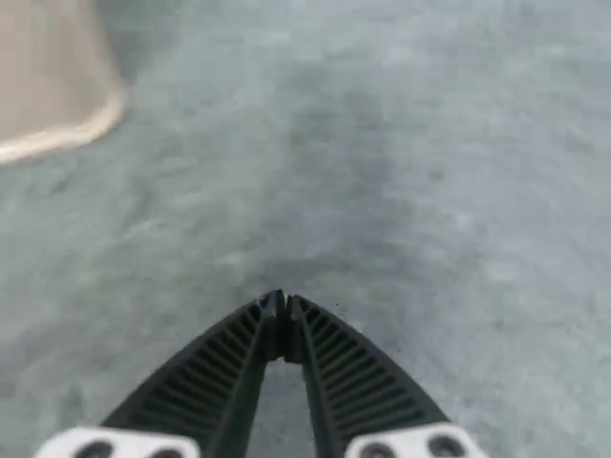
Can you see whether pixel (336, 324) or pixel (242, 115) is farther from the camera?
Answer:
Pixel (242, 115).
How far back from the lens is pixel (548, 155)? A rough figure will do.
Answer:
Approx. 17 cm.
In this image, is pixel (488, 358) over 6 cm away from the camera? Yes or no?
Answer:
Yes.
